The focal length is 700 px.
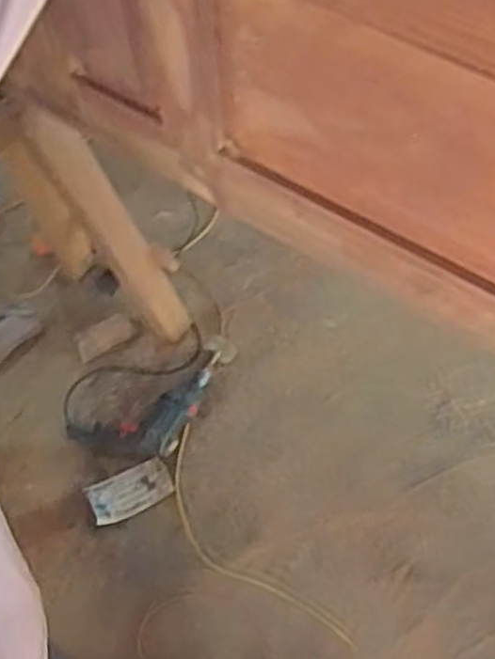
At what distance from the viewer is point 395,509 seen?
1.488m

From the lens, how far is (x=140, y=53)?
0.900 m

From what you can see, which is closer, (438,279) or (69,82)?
(438,279)

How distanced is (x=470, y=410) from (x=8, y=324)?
1.146 m

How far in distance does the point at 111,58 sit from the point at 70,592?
3.410 ft

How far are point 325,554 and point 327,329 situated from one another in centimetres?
55.6

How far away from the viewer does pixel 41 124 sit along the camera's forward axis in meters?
1.159

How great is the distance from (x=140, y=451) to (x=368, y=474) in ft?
1.701

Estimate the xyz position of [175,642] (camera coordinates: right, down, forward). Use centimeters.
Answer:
(-14.8, 63.9, 136.6)

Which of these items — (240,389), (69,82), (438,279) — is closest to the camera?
(438,279)

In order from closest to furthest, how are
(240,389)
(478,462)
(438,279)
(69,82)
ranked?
(438,279) → (69,82) → (478,462) → (240,389)

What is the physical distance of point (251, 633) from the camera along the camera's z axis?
137.1cm

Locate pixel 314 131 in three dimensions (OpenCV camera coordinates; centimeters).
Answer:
(7.4, -21.5, 80.0)

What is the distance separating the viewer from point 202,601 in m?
1.411

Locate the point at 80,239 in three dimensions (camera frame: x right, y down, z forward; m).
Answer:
(-0.449, -0.237, 1.934)

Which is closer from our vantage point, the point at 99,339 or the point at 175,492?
the point at 175,492

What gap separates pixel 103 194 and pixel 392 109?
2.344 feet

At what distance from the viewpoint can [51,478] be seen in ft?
5.109

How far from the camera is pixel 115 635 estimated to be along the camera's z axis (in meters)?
1.377

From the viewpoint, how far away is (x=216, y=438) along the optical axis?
5.311ft

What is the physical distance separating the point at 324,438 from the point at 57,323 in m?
0.724

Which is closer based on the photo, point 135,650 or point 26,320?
point 135,650

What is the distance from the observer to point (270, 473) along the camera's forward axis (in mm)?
1571
